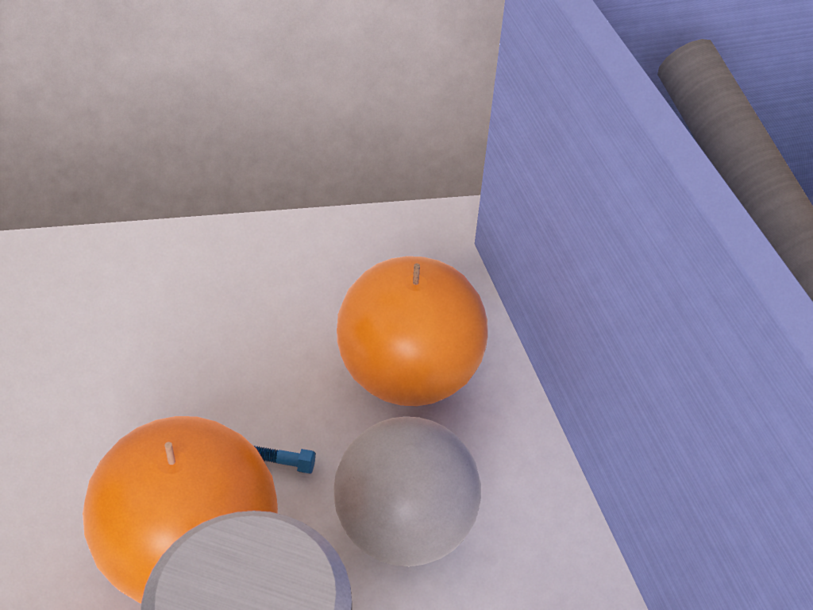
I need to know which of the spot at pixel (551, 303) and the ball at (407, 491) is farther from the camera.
The spot at pixel (551, 303)

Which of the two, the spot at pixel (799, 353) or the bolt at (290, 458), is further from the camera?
The bolt at (290, 458)

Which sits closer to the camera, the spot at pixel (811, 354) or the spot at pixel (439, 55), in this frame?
The spot at pixel (811, 354)

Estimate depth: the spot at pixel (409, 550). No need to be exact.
About 40 cm

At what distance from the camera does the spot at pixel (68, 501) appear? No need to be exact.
About 44 cm

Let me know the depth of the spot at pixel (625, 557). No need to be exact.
About 43 cm

